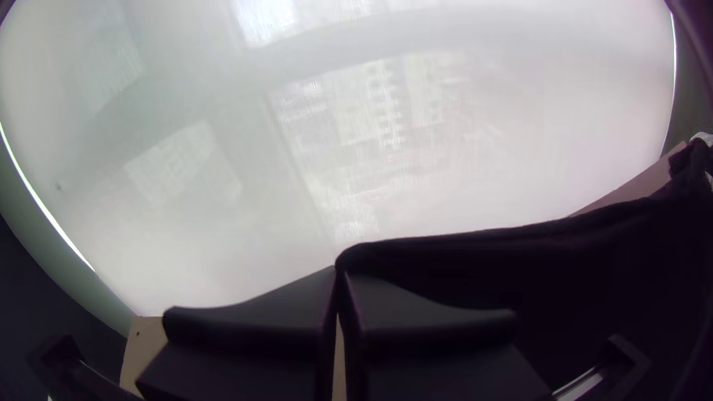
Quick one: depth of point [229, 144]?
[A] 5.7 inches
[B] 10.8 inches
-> B
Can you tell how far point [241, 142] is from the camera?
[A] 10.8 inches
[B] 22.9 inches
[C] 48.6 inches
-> A
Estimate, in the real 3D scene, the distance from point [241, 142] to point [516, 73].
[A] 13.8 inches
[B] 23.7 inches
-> A
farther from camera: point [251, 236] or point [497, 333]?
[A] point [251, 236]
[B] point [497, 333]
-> A
